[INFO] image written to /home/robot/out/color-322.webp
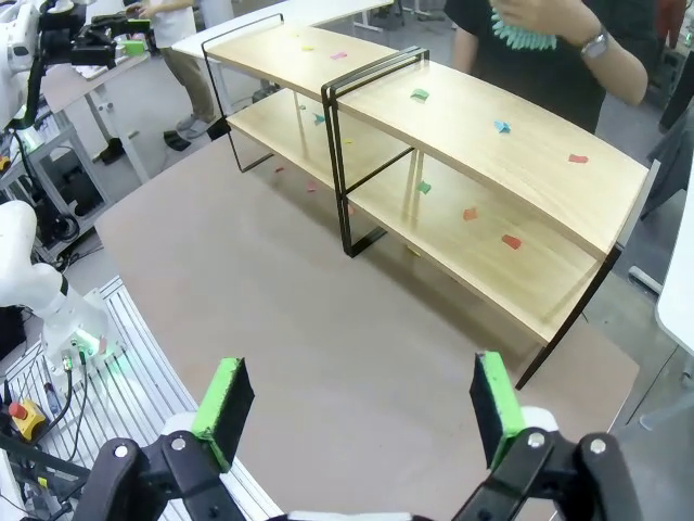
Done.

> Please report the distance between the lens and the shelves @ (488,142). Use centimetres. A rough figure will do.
It's 42cm away.
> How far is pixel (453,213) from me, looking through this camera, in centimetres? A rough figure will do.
About 60cm.
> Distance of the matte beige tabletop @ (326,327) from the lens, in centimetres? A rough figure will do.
Around 68cm.
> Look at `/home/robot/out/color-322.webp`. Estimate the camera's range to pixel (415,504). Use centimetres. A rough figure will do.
Looks like 49cm.
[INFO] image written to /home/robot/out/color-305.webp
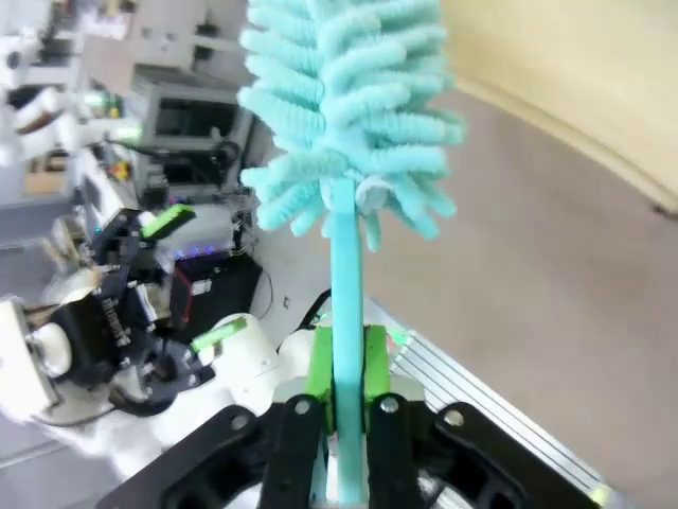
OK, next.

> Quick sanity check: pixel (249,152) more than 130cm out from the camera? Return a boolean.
True
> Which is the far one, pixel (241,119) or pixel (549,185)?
I'd go with pixel (241,119).
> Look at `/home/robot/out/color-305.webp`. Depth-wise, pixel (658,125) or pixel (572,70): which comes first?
Pixel (658,125) is closest.
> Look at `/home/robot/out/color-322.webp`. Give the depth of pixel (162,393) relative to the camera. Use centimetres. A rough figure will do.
Looks like 77cm.
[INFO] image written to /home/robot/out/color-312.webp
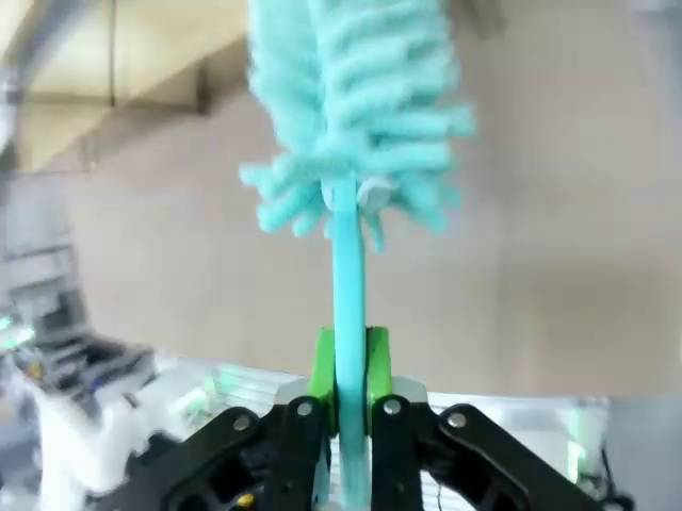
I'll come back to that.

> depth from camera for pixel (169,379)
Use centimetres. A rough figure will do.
The camera is 86cm from pixel (169,379).
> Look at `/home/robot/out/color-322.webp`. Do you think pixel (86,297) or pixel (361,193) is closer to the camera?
Pixel (361,193), I think.
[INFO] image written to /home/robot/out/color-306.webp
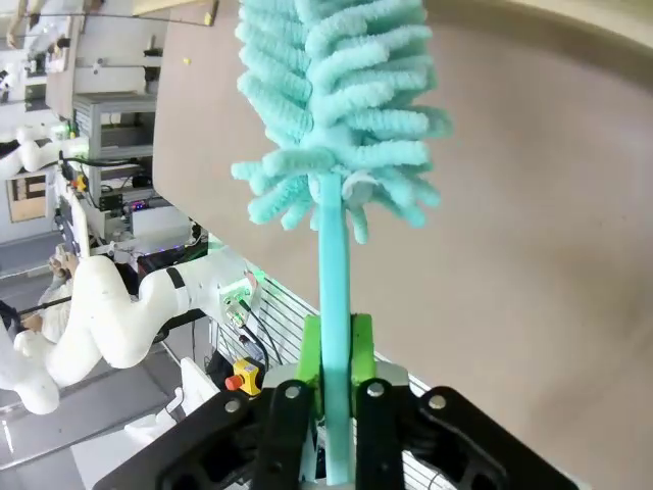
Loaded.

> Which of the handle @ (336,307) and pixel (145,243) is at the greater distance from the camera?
Pixel (145,243), I'd say.
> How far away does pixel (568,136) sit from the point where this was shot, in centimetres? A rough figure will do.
I'd estimate 28cm.
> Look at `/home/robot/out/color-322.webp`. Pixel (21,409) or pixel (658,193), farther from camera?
Pixel (658,193) is further away.
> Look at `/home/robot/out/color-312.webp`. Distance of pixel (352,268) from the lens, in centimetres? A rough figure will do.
It's roughly 12cm from the lens.
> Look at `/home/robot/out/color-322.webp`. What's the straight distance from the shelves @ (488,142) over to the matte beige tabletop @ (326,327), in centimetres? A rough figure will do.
Around 41cm.
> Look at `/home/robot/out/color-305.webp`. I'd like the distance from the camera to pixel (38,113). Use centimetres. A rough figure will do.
That's 139cm.
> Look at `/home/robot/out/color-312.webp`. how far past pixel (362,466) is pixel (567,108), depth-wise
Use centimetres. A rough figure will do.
20cm more distance.
